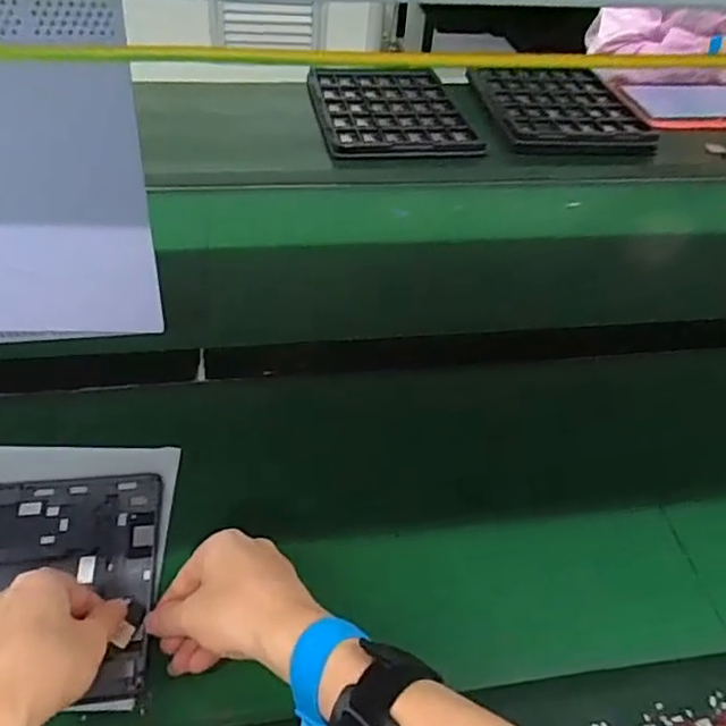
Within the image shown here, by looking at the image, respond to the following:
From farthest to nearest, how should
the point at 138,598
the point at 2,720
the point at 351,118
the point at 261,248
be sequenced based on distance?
1. the point at 351,118
2. the point at 261,248
3. the point at 138,598
4. the point at 2,720

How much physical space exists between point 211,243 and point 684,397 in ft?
1.872

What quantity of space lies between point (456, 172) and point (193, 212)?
34.5cm

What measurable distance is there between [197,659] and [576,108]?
0.975 m

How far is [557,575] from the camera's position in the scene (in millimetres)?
602

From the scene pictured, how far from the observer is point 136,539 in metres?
0.485

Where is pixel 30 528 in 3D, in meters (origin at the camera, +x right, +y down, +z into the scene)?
(-0.249, 0.123, 0.492)

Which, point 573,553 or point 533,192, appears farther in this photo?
point 533,192

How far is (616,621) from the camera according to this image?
0.552m

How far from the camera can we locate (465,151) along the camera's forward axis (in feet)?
3.079

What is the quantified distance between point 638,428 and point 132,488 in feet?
1.860

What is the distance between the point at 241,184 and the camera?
2.770 feet

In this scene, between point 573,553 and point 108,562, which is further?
point 573,553

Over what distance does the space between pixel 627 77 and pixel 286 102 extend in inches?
26.86

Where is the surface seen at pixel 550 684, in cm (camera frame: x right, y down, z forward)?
(16.6, 28.4, 58.2)

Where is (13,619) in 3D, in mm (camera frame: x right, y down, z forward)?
(-188, 138, 354)

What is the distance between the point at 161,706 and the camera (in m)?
0.414

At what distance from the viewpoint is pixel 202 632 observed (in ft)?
1.245

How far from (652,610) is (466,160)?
0.620 m

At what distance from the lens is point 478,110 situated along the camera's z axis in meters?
1.022

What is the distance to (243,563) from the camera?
401 mm

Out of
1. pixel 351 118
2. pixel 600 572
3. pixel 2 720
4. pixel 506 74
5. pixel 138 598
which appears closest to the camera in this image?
pixel 2 720

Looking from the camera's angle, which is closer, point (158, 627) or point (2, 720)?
point (2, 720)
